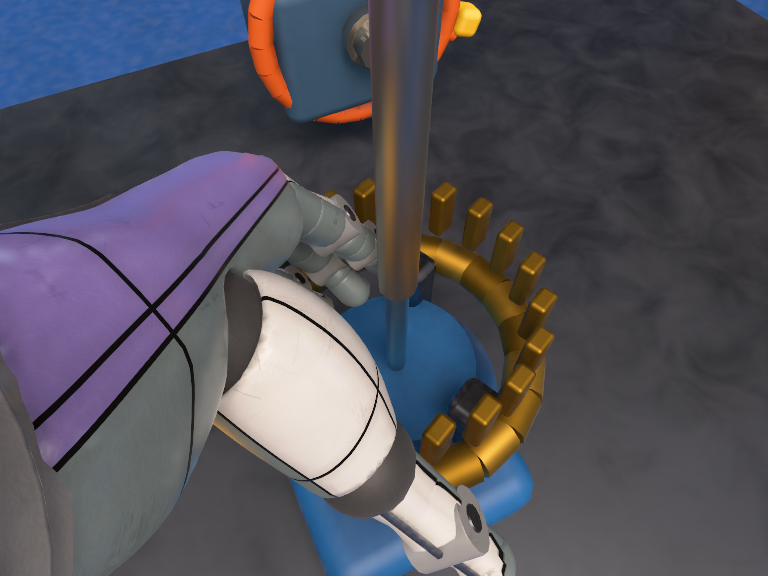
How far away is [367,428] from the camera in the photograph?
101mm

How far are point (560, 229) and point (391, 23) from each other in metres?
0.470

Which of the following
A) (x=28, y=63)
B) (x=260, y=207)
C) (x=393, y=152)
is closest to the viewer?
(x=260, y=207)

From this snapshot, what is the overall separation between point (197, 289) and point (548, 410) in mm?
417

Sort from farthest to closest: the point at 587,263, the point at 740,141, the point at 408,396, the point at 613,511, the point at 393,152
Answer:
the point at 740,141, the point at 587,263, the point at 613,511, the point at 408,396, the point at 393,152

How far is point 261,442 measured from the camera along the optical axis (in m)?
0.094

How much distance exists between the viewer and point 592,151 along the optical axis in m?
0.613

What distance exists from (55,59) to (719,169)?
2.303 m

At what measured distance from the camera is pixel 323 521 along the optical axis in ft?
1.174

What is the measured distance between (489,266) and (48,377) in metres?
0.221

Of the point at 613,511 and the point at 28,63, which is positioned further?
the point at 28,63

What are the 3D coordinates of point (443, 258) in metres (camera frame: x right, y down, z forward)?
(0.032, -0.016, 0.290)

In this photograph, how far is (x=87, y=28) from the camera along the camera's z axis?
2156 millimetres

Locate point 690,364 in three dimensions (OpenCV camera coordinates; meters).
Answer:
(0.268, 0.067, 0.468)

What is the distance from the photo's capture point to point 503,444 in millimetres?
234

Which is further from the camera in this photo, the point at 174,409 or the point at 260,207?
the point at 260,207

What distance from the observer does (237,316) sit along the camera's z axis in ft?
0.284

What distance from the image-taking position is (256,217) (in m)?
0.108

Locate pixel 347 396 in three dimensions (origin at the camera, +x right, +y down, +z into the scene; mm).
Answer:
(-7, 20, 96)

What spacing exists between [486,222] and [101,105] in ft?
1.989

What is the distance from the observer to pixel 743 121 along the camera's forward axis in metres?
0.638

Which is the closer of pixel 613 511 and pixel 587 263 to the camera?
pixel 613 511

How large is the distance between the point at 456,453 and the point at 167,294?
184 mm
